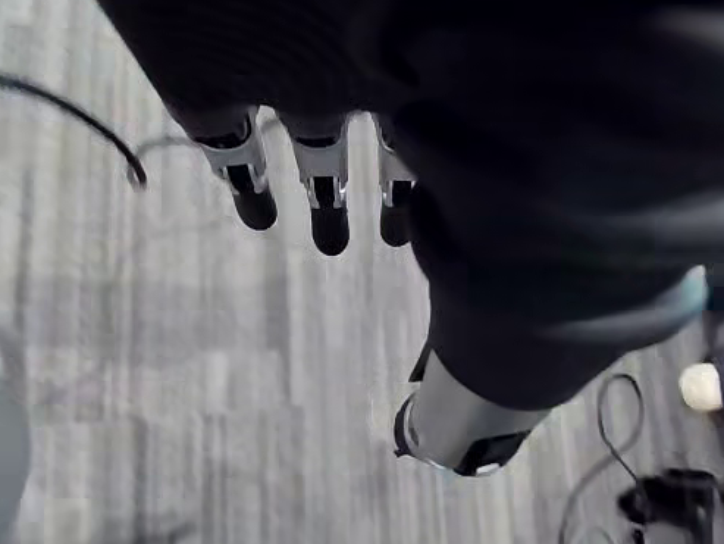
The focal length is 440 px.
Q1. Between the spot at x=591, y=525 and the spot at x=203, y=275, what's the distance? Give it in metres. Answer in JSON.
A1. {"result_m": 0.801}

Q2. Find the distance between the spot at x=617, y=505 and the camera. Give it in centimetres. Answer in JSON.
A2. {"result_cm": 79.9}

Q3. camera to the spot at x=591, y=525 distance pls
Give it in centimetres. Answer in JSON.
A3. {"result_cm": 77.1}

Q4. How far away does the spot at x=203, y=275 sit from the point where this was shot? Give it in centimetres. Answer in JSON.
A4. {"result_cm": 59.7}

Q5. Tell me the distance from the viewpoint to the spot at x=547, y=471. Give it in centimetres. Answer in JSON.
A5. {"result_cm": 76.0}

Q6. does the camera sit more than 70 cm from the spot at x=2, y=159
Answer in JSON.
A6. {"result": false}

